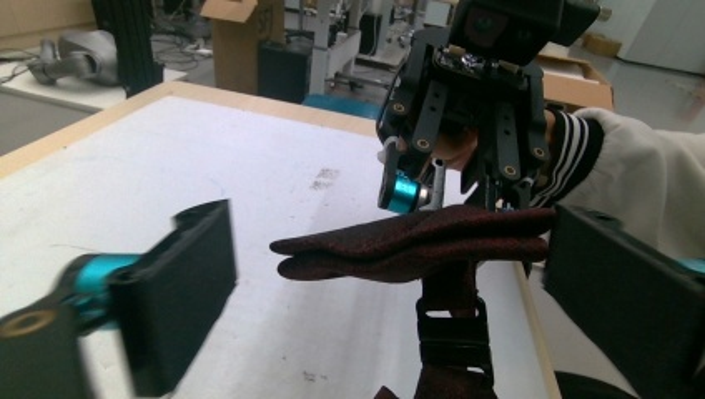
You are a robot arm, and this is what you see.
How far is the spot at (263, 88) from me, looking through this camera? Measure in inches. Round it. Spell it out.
eighty-eight inches
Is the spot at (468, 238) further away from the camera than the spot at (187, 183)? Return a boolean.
false
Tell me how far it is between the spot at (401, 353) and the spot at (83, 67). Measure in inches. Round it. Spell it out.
ninety-two inches
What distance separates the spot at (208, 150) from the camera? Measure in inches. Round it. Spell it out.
eighteen inches
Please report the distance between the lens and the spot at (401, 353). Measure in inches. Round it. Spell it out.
ten inches
